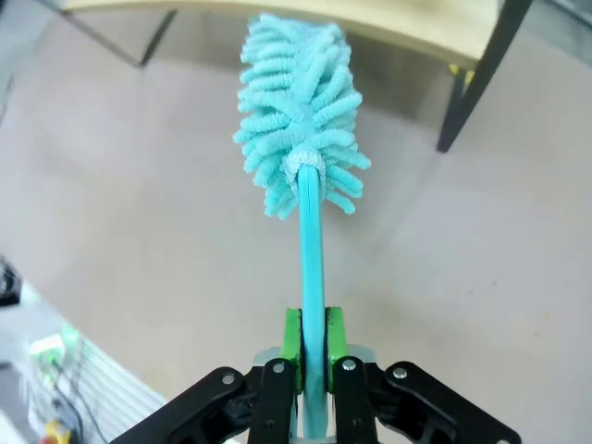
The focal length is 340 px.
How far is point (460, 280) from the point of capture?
0.296 metres

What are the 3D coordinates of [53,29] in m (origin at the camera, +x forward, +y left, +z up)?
(0.471, 0.504, 0.420)

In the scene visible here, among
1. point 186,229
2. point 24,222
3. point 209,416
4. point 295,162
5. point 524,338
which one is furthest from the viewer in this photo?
point 24,222

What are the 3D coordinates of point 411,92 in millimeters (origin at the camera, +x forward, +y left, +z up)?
(315, -122, 143)

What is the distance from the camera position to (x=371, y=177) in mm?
321

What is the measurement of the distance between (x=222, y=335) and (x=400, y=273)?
201mm

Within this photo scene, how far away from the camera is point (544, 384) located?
0.867ft

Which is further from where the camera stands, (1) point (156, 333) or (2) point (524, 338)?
(1) point (156, 333)

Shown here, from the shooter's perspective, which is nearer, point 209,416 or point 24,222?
point 209,416

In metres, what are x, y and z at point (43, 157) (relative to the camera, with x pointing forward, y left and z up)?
(0.439, 0.419, 0.121)

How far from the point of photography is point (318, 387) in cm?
12.1

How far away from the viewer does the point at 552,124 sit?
0.275 m

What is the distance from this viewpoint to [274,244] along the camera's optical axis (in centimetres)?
34.1

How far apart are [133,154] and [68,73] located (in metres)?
0.258

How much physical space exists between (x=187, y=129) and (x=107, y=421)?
2.028ft

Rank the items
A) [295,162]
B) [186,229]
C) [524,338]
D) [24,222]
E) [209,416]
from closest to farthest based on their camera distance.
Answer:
[209,416], [295,162], [524,338], [186,229], [24,222]

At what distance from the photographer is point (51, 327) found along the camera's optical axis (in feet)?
1.808

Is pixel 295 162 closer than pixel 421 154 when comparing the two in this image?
Yes

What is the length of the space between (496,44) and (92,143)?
48.4 cm

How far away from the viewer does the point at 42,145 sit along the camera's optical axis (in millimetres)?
442

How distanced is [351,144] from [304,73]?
0.041 meters

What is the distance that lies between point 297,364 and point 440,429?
0.054 metres

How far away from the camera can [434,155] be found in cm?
30.7
